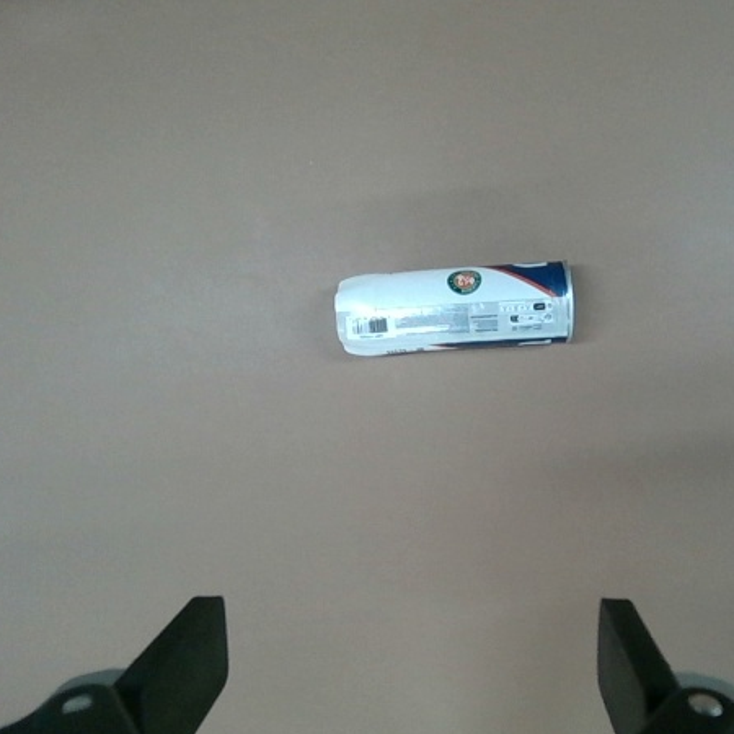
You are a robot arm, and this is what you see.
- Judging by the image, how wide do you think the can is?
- ~71 millimeters
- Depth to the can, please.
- ~552 millimeters
